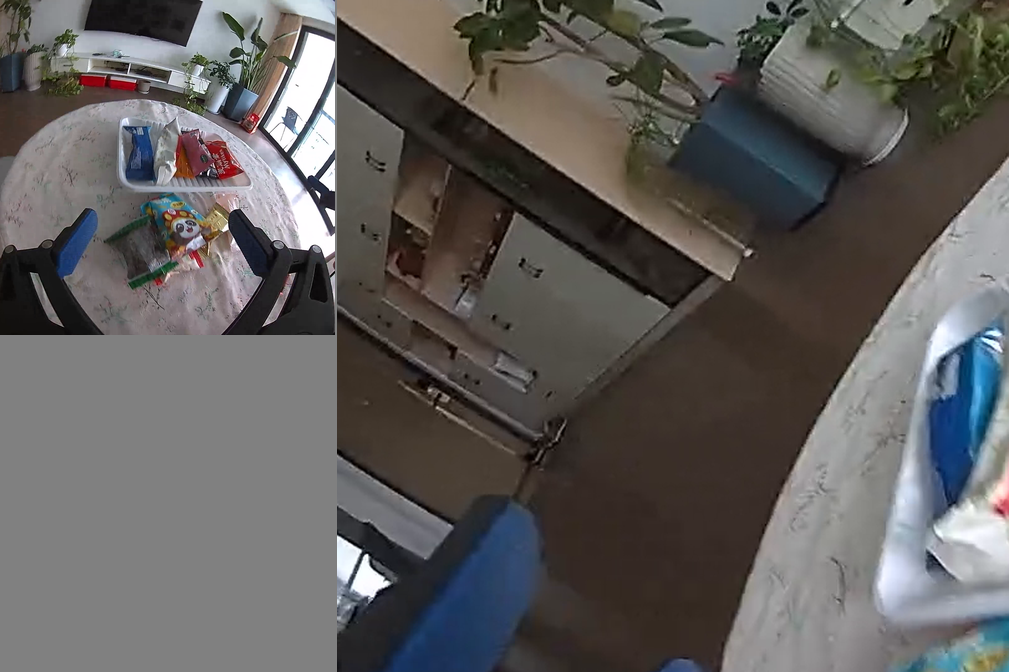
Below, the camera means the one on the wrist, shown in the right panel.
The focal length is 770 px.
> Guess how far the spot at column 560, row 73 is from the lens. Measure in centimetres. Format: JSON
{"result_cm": 310.2}
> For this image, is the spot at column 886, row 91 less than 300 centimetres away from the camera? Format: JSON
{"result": true}
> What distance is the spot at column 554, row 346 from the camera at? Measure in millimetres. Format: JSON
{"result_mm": 4631}
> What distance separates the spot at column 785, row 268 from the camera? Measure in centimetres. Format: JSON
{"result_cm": 272.7}
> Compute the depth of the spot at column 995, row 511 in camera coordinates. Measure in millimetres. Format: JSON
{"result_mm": 297}
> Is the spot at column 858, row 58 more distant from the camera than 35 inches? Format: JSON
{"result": true}
